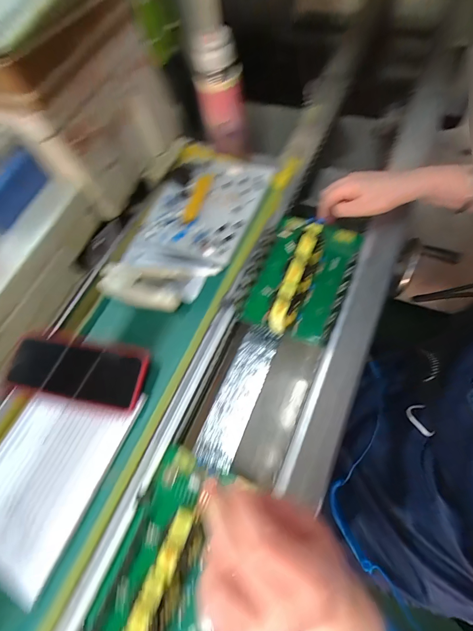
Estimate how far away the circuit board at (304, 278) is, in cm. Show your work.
Endpoints: (324, 224), (279, 336)
True span ~ 15.8 cm
Span in the image = sqrt((324 - 279)**2 + (336 - 224)**2) = 121 px
Focal length ~ 310 px
Distance from the camera = focal length * true span / span in the image = 310 * 15.8 / 121 = 40.5 cm
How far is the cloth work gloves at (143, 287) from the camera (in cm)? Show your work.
Endpoints: (100, 275), (181, 303)
True span ~ 11.8 cm
Span in the image = sqrt((181 - 100)**2 + (303 - 275)**2) = 86 px
Distance from the camera = focal length * true span / span in the image = 310 * 11.8 / 86 = 42.5 cm
